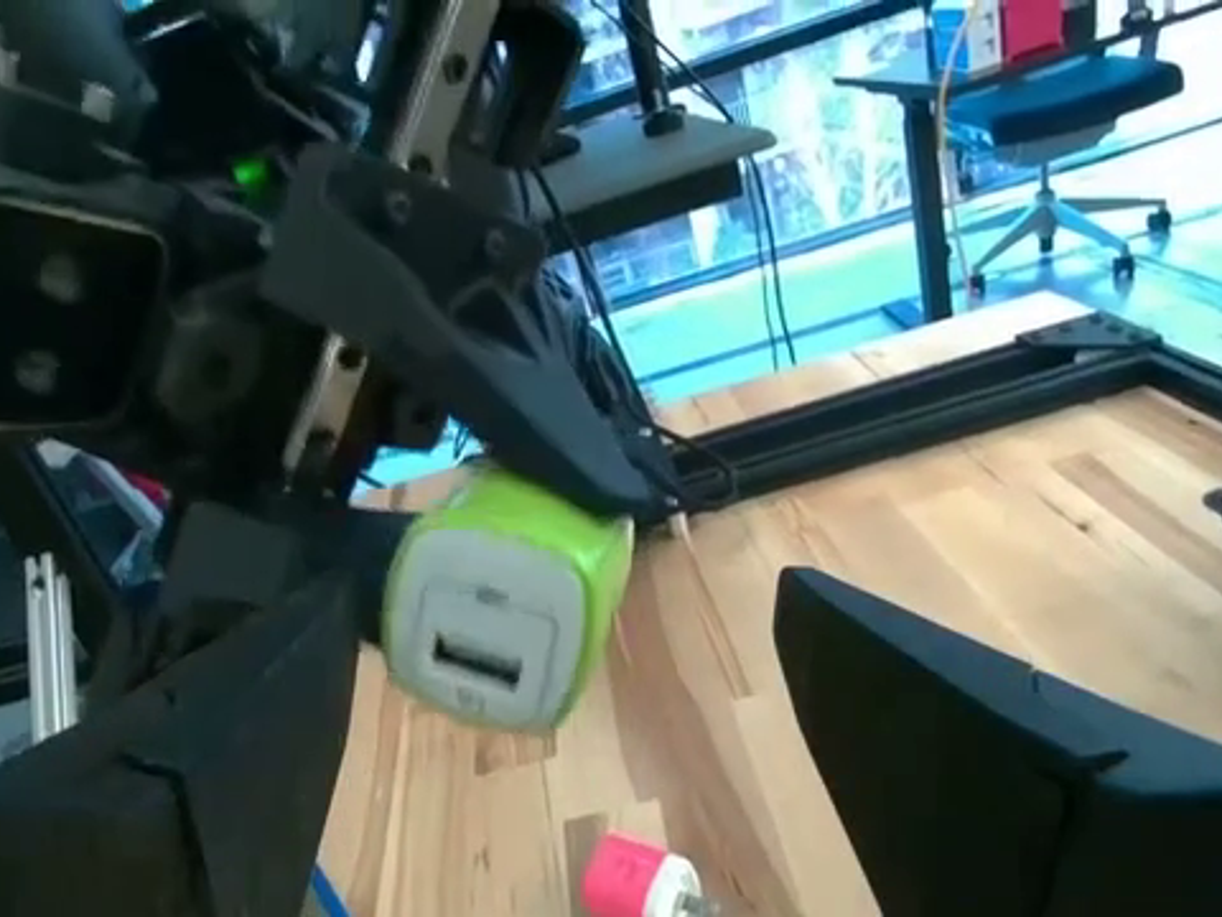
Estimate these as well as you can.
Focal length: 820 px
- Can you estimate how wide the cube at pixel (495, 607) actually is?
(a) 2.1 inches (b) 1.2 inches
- b
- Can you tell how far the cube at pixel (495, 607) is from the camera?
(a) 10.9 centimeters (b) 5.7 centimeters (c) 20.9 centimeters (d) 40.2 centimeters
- a
